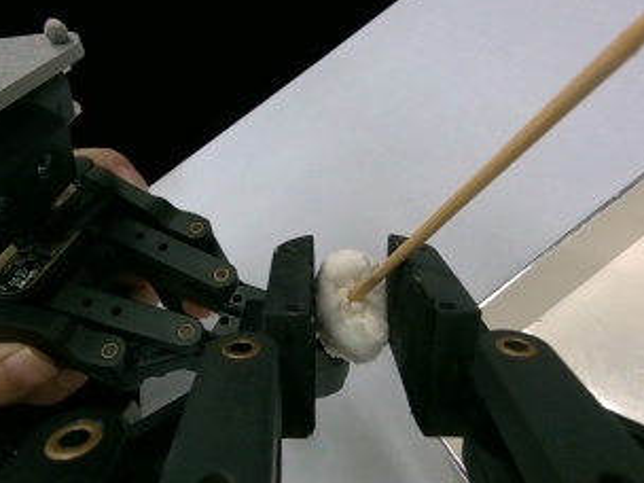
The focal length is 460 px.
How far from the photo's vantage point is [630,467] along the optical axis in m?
0.049

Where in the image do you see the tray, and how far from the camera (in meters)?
(609, 217), 0.161 meters

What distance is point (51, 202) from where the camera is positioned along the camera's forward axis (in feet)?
0.494

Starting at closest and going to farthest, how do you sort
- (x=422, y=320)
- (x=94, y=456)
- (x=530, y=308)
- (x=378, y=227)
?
(x=94, y=456)
(x=422, y=320)
(x=530, y=308)
(x=378, y=227)

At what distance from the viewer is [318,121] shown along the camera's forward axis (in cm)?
36.4

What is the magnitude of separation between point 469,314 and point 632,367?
10.1 centimetres

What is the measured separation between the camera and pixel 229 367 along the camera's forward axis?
2.59 inches

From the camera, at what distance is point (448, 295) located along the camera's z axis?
0.077 metres

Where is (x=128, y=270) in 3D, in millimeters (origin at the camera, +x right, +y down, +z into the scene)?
(-73, 11, 171)

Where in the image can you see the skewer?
(524, 134)

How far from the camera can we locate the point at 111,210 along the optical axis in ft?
0.546

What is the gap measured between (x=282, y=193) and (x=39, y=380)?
199 millimetres

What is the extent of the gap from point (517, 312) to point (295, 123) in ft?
0.883

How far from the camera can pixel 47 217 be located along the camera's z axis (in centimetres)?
15.0

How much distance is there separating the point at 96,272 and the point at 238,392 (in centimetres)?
12.2

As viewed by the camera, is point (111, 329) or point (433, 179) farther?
point (433, 179)

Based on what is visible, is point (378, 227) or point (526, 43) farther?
point (526, 43)

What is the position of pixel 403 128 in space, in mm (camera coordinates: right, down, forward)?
(52, -72, 296)

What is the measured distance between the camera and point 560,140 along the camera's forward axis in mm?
220
